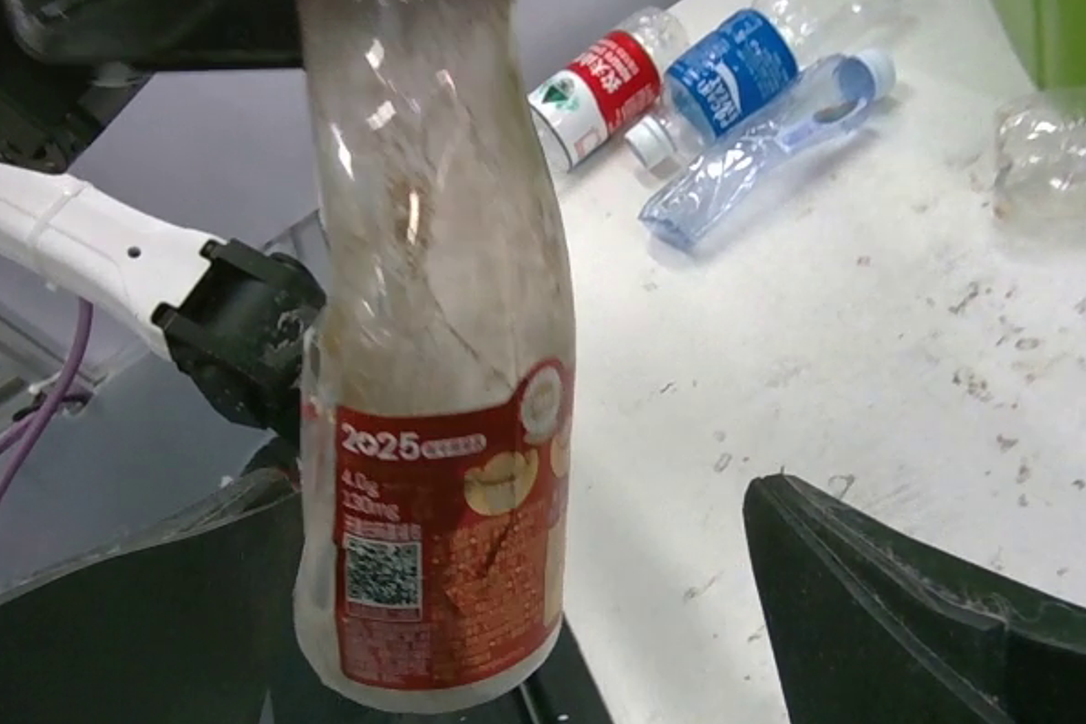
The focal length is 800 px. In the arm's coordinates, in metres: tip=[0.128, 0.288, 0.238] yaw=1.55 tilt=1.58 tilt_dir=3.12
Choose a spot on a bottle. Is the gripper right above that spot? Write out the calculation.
Bottle: pixel (439, 359)
Going straight down, the gripper lands at: (523, 487)
Gap right in the image: about 0.008 m, after correcting for the viewing angle (in raw pixels, the point is left of the landing spot)
Gap up in the image: about -0.007 m, after correcting for the viewing angle (in raw pixels, the point is above the landing spot)
Image right, in the arm's axes = (cos(yaw), sin(yaw)) = (cos(1.55), sin(1.55)) = (0.021, 1.000)
Image up, in the arm's axes = (-sin(yaw), cos(yaw)) = (-1.000, 0.021)
Move = gap right * image right + gap up * image up = 0.008 * (0.021, 1.000) + (-0.007) * (-1.000, 0.021) = (0.007, 0.008) m
Target = tip + move = (0.128, 0.288) + (0.007, 0.008) = (0.135, 0.296) m
Length of the move = sqrt(0.007^2 + 0.008^2) = 0.011 m
Lined up (within 0.02 m)? 0.011 < 0.02, so yes
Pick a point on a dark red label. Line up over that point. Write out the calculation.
Dark red label: pixel (450, 481)
Going straight down, the gripper lands at: (523, 487)
Gap right in the image: about 0.002 m
Gap up in the image: about -0.017 m
Image right, in the arm's axes = (cos(yaw), sin(yaw)) = (cos(1.55), sin(1.55)) = (0.021, 1.000)
Image up, in the arm's axes = (-sin(yaw), cos(yaw)) = (-1.000, 0.021)
Move = gap right * image right + gap up * image up = 0.002 * (0.021, 1.000) + (-0.017) * (-1.000, 0.021) = (0.017, 0.002) m
Target = tip + move = (0.128, 0.288) + (0.017, 0.002) = (0.145, 0.290) m
Length of the move = sqrt(0.017^2 + 0.002^2) = 0.017 m
Lined up already (within 0.02 m)? 0.017 < 0.02, so yes
